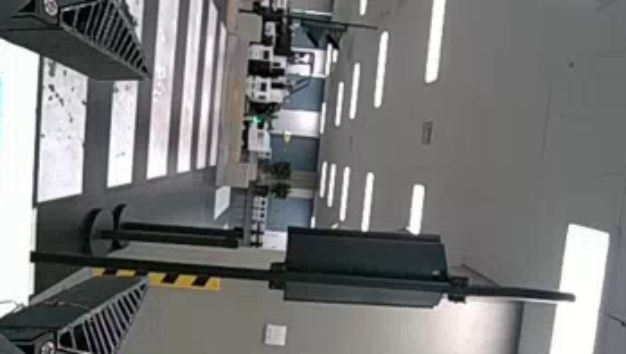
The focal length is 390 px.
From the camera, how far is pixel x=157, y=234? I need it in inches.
91.5 inches
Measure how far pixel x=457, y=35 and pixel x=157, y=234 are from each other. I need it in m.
3.295 metres
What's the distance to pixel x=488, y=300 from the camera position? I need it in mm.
2476 millimetres
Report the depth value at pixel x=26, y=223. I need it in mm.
524 millimetres
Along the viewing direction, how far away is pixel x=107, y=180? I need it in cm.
238.3 centimetres
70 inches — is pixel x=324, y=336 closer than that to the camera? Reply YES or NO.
NO
